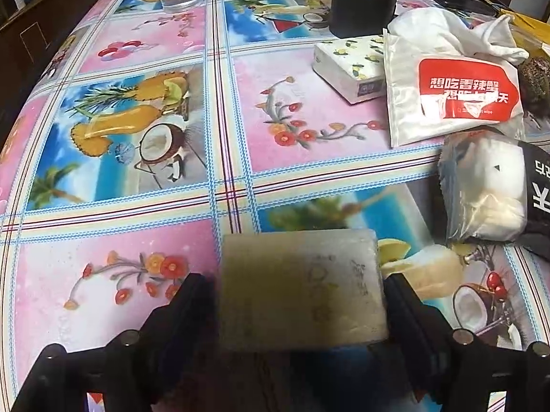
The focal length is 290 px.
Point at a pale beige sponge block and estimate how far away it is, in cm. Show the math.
Pixel: (301, 290)
Endpoints: (216, 288), (382, 281)
Size in the image = √((382 - 216)² + (288 - 281)²) = 166 px
Actual size ≈ 6.4 cm
Depth = focal length · actual size / size in the image = 290 · 6.4 / 166 = 11.2 cm
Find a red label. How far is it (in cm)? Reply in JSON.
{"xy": [453, 95], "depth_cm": 16.3}
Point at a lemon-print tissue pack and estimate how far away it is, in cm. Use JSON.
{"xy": [350, 68], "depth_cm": 17.7}
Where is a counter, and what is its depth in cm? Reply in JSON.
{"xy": [144, 298], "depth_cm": 11.9}
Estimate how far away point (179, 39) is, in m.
0.243
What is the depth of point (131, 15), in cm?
27.6
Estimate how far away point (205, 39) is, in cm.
24.1
